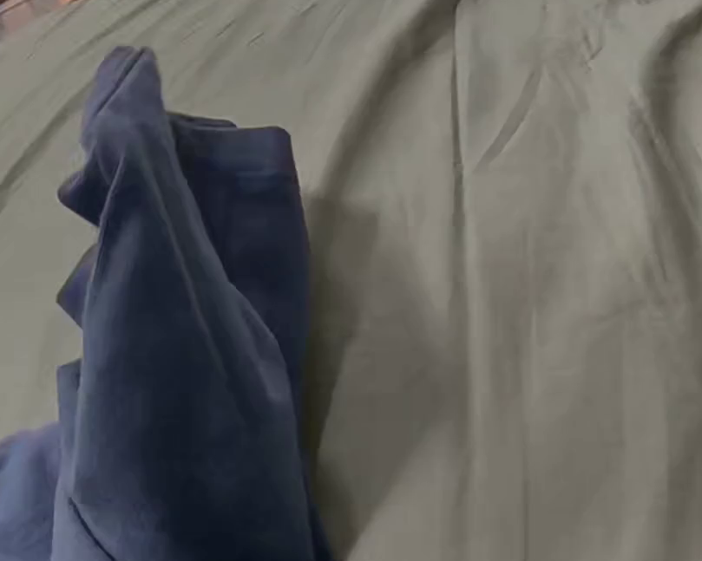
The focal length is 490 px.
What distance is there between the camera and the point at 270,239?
15.3 centimetres

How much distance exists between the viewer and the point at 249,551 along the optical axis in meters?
0.103

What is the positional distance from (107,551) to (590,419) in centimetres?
12.7

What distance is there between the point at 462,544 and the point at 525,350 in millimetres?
55

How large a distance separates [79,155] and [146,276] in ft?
0.618

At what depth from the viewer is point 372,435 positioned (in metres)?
0.120

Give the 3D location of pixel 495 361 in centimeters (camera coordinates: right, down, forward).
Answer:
(3.9, 2.1, 12.8)

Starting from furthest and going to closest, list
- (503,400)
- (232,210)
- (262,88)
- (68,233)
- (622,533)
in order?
(262,88)
(68,233)
(232,210)
(503,400)
(622,533)

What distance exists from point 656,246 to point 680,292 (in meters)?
0.020

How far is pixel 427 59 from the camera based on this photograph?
0.242 m

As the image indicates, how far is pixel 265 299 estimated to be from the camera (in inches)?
5.76

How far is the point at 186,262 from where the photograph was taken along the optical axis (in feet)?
0.377

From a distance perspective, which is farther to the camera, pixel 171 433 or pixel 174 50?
pixel 174 50

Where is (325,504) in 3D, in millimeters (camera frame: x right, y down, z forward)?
(-7, 54, 111)

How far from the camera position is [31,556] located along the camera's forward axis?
120 millimetres

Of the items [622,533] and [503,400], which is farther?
[503,400]

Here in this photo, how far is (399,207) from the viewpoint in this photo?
0.562 ft

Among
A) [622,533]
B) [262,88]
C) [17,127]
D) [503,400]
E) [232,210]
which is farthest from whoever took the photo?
[17,127]

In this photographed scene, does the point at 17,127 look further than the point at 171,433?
Yes

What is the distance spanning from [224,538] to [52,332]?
0.366 feet

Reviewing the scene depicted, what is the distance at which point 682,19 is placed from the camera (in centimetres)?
27.0

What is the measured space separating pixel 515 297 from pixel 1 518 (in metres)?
0.181

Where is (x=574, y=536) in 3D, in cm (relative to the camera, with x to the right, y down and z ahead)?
(5.2, 5.8, 9.5)
